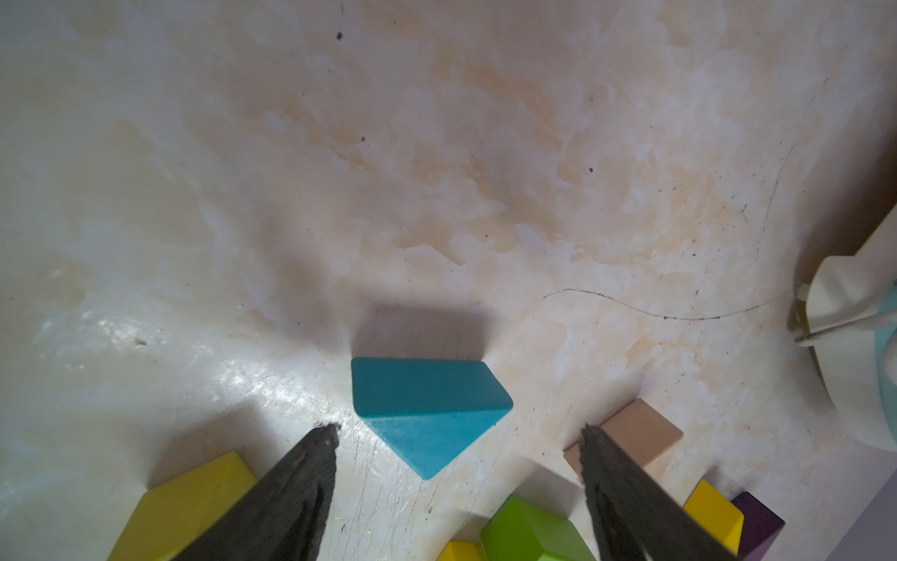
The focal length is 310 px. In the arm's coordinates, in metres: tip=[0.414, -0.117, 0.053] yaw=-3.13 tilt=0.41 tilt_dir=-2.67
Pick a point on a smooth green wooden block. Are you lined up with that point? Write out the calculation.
Smooth green wooden block: at (524, 534)
Spot straight below the gripper: (441, 423)
Offset right in the picture ≈ 0.047 m
Offset up in the picture ≈ -0.089 m
Picture right, in the arm's axes = (cos(yaw), sin(yaw)) = (cos(-3.13), sin(-3.13)) = (-1.000, -0.012)
Picture up, in the arm's axes = (-sin(yaw), cos(yaw)) = (0.012, -1.000)
Move = offset right × picture right + offset up × picture up = 0.047 × (-1.000, -0.012) + (-0.089) × (0.012, -1.000) = (-0.048, 0.088) m
Goal = tip + move = (0.414, -0.117) + (-0.048, 0.088) = (0.366, -0.029) m
Length of the move = √((-0.048)² + 0.088²) = 0.100 m
Lined up (within 0.02 m)? 0.100 ≥ 0.02, so no
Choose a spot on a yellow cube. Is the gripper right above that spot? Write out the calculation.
Yellow cube: at (715, 513)
Spot straight below the gripper: (441, 423)
Offset right in the picture ≈ 0.219 m
Offset up in the picture ≈ -0.157 m
Picture right, in the arm's axes = (cos(yaw), sin(yaw)) = (cos(-3.13), sin(-3.13)) = (-1.000, -0.012)
Picture up, in the arm's axes = (-sin(yaw), cos(yaw)) = (0.012, -1.000)
Move = offset right × picture right + offset up × picture up = 0.219 × (-1.000, -0.012) + (-0.157) × (0.012, -1.000) = (-0.221, 0.154) m
Goal = tip + move = (0.414, -0.117) + (-0.221, 0.154) = (0.193, 0.037) m
Length of the move = √((-0.221)² + 0.154²) = 0.269 m
Lined up (within 0.02 m)? 0.269 ≥ 0.02, so no
